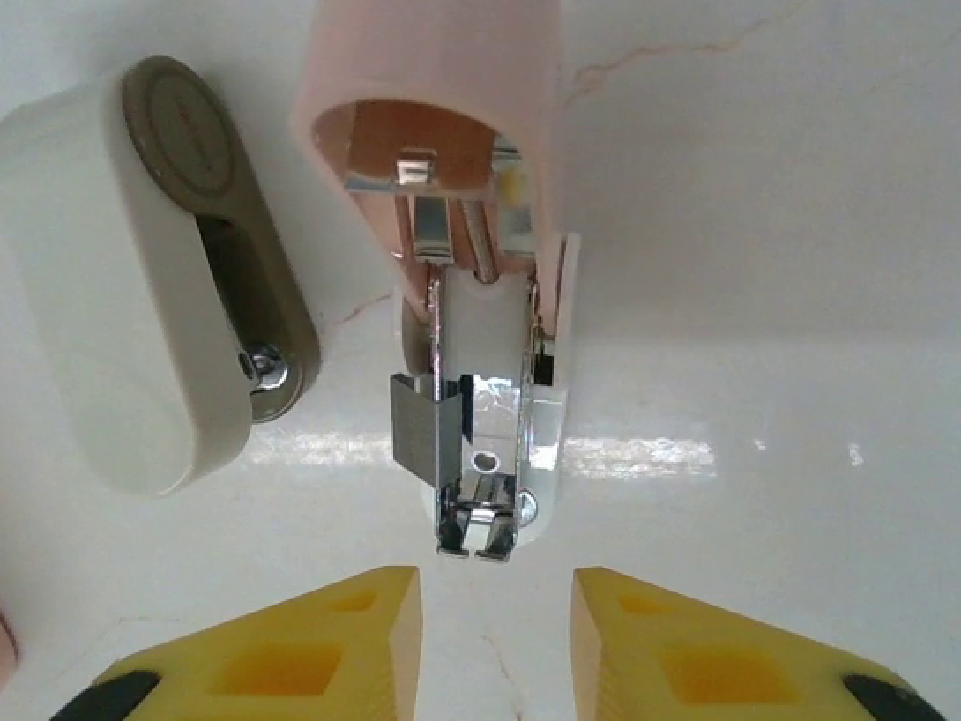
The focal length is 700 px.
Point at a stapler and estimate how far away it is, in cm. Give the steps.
Position in the image: (175, 325)
Opposite edges: (82, 87), (225, 463)
Apparent size = √((225 - 82)² + (463 - 87)²) = 402 px
Physical size ≈ 5.8 cm
Depth = focal length · physical size / apparent size = 700 · 5.8 / 402 = 10.1 cm
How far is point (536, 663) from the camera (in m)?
0.158
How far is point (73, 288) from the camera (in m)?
0.100
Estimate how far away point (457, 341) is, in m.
0.109
